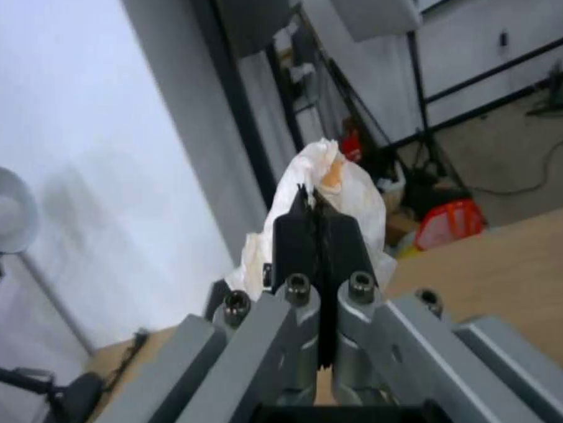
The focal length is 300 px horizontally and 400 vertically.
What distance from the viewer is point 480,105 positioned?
2646mm

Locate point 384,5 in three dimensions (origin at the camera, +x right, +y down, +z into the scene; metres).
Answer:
(0.481, -0.717, 1.388)

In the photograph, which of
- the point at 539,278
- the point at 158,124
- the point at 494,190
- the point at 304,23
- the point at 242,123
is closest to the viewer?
the point at 539,278

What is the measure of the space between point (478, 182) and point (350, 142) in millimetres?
980

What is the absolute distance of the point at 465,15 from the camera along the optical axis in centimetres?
239.2

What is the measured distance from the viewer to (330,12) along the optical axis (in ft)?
8.297

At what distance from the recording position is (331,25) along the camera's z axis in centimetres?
257.2

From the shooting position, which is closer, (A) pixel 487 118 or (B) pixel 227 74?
(B) pixel 227 74

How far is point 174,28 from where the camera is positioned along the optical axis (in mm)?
647

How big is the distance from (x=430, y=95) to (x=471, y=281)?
249.6cm

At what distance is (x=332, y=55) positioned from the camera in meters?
2.666

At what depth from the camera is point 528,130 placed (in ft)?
7.415

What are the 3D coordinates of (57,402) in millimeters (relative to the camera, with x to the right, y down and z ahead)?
(-533, 341, 723)

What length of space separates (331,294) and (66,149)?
753mm

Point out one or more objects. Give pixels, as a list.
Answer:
- crumpled white tissue (350, 193)

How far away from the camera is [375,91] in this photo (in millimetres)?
2736

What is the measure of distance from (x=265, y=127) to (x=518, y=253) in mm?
785

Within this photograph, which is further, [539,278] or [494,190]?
[494,190]
